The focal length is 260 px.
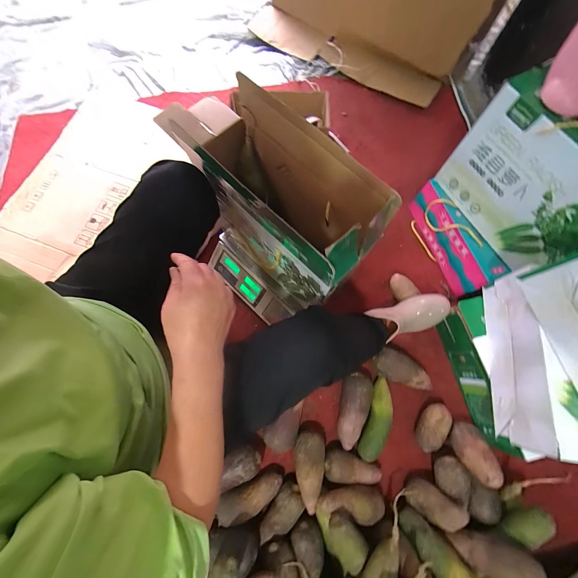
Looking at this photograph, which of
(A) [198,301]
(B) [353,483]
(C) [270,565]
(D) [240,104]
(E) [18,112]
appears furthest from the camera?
(E) [18,112]

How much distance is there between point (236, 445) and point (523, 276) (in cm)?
70.7

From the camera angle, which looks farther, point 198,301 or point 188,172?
point 188,172

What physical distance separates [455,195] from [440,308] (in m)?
0.316

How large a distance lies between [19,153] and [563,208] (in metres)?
1.679

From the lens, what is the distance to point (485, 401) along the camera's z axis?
25.11 inches

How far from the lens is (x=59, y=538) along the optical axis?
148 mm

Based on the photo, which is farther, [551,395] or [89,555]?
[551,395]

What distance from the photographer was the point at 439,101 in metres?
1.042

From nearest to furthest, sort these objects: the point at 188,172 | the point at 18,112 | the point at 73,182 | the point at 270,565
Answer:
the point at 188,172 < the point at 270,565 < the point at 73,182 < the point at 18,112

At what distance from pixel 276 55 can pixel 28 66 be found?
106.7 cm

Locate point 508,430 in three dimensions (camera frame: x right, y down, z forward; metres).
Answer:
(0.446, 0.287, 0.528)

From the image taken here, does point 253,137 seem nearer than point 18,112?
Yes

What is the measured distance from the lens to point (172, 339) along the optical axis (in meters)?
0.262

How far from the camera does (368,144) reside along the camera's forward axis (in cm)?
106.7

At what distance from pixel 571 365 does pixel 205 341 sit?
0.604 metres

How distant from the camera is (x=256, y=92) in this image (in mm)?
423

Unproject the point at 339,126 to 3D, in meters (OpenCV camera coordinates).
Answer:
(0.199, -0.649, 1.035)

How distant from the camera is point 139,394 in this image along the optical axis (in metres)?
0.321

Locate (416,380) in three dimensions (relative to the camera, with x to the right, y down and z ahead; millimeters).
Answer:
(327, 235, 666)

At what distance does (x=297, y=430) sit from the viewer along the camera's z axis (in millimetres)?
647

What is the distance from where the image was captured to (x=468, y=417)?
0.689 meters

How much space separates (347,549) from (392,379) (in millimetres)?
364
